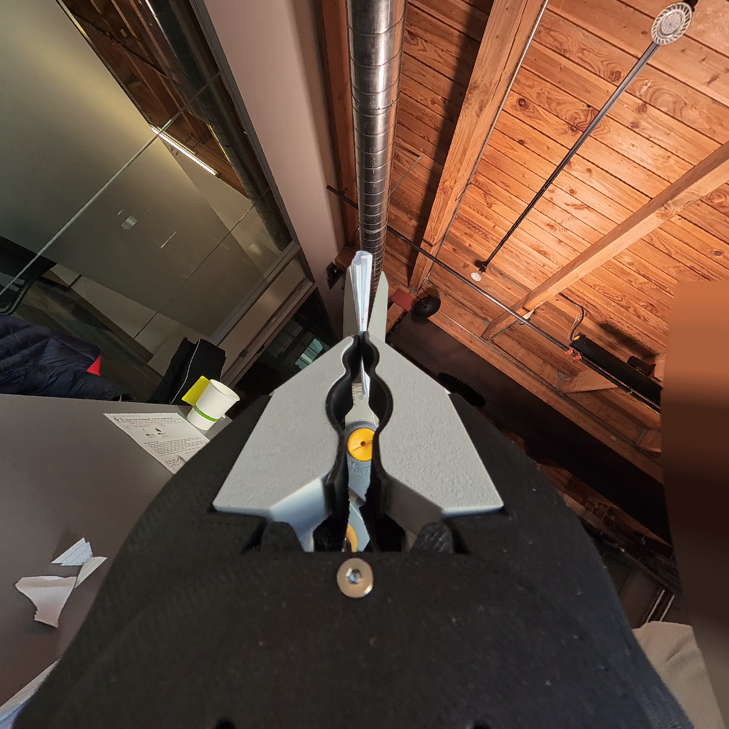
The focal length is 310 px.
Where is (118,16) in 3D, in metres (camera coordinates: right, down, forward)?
(-1.118, -1.580, 1.389)

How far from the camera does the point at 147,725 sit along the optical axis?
37 millimetres

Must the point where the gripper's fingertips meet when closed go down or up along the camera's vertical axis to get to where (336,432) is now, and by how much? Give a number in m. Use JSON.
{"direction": "down", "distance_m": 0.033}

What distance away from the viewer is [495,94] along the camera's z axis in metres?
1.838

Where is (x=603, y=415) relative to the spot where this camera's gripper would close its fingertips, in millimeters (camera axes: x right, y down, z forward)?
(3306, 721, 4077)

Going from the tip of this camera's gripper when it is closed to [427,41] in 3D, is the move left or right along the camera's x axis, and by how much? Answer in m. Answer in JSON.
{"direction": "right", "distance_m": 0.414}

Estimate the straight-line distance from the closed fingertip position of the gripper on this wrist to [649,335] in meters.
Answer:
3.745

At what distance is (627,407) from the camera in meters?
4.030

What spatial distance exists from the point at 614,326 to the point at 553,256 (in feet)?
3.176

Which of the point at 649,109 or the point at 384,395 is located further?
the point at 649,109

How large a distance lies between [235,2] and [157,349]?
8.697 ft

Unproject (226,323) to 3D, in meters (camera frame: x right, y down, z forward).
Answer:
(-1.570, -0.465, 3.488)

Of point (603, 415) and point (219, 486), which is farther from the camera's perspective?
point (603, 415)

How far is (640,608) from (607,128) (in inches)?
254.04

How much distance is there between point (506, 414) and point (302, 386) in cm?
469.2

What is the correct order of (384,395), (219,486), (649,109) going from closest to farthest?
(219,486)
(384,395)
(649,109)

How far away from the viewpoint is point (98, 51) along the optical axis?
1368mm

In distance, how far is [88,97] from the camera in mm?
1434

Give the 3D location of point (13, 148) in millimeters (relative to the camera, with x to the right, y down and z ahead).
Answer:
(-1535, -945, 1339)

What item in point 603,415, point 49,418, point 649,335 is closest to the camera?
point 49,418

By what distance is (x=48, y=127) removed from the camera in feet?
4.541

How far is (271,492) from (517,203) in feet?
10.274

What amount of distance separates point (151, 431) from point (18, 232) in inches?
70.13

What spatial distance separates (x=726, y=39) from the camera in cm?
128.2

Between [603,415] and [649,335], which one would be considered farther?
[603,415]

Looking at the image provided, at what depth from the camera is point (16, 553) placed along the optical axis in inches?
10.63

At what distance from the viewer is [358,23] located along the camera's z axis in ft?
4.281
